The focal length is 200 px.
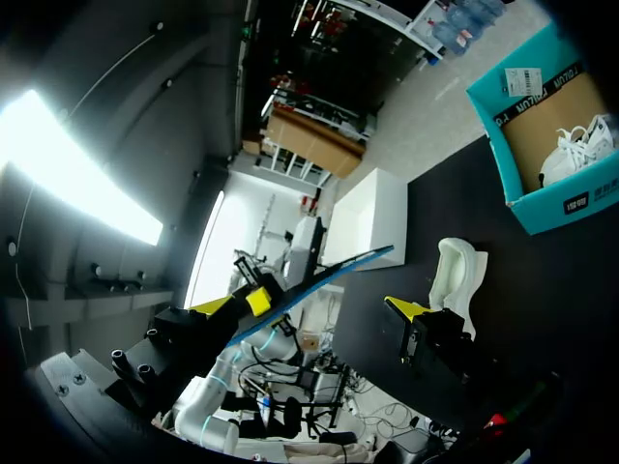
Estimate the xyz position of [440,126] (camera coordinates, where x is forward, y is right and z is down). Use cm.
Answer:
(153.6, 126.8, -100.1)

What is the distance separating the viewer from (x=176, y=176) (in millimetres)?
3655

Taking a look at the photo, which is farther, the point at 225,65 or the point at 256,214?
the point at 256,214

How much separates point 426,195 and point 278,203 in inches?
197.18

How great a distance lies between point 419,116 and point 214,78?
3.365m

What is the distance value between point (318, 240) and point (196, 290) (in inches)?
158.96

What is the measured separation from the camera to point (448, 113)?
1.424 meters

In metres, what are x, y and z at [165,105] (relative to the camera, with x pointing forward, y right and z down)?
(2.239, -2.352, -1.979)

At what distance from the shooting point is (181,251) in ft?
14.196

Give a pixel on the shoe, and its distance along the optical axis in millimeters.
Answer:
(455,275), 352 millimeters

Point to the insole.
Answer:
[330,275]

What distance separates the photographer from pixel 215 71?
246.4 cm

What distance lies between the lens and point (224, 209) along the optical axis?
4985 mm

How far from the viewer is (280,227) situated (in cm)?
523.6

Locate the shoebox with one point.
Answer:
(567, 208)

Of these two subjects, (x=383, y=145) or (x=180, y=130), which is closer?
(x=383, y=145)

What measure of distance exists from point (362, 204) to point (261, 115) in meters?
5.238

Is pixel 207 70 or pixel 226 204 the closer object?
pixel 207 70

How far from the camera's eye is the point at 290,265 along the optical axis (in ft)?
7.923

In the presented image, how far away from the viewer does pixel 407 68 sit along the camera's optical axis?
2.327 m
